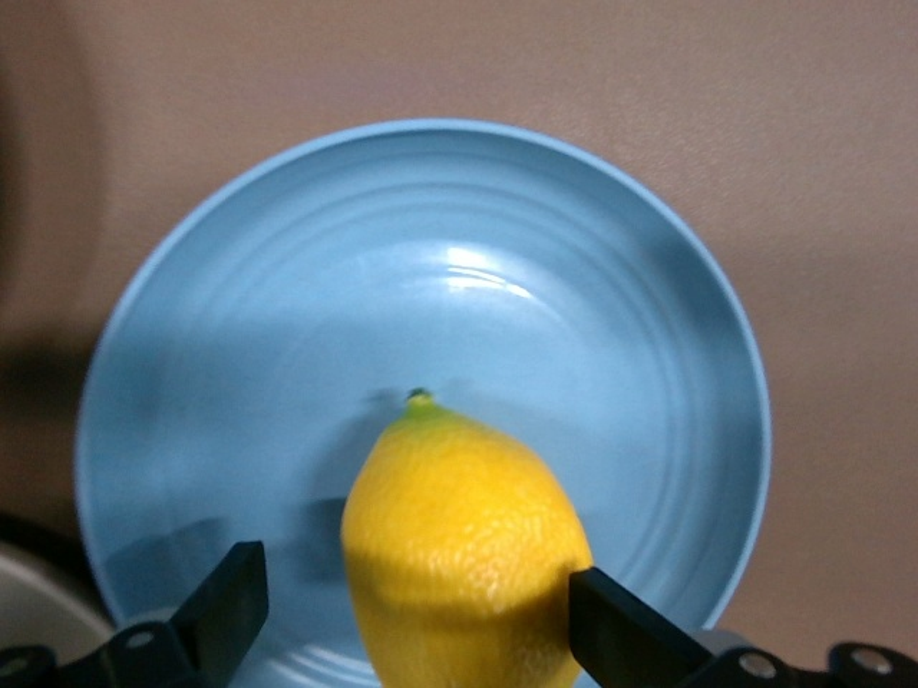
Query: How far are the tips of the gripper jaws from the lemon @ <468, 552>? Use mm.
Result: Looks like 40 millimetres.
